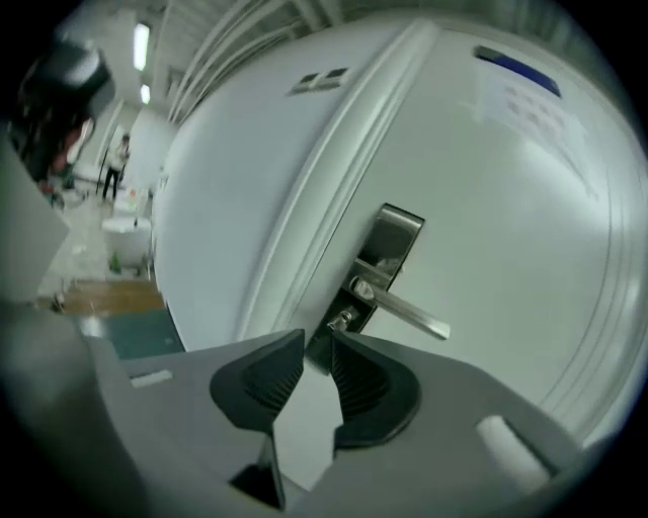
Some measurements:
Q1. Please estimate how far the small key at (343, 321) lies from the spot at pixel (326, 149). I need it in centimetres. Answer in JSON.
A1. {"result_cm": 32.8}

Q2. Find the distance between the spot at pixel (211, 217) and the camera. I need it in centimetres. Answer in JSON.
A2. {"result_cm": 47.1}

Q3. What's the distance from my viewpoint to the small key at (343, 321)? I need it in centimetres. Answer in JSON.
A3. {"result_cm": 25.8}

